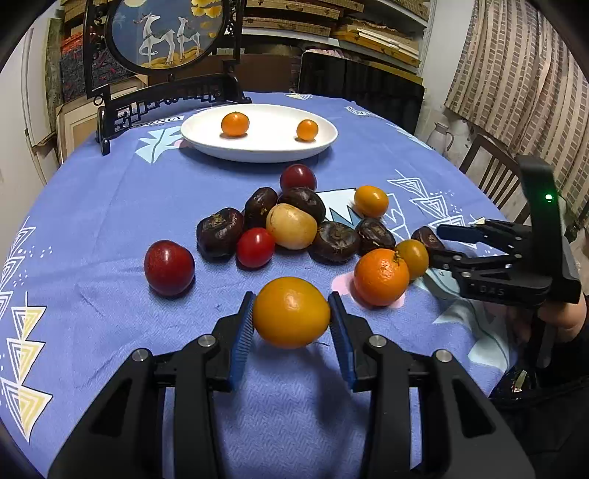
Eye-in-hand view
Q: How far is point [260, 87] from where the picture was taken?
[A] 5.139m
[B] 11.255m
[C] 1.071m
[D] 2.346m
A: [C]
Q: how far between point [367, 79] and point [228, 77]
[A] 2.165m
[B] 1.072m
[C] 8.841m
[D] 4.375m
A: [B]
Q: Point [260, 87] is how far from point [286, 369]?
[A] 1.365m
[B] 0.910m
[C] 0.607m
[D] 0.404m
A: [A]
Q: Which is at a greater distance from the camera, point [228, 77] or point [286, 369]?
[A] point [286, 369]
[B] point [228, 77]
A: [B]
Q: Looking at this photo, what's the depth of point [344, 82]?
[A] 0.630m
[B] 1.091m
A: [B]
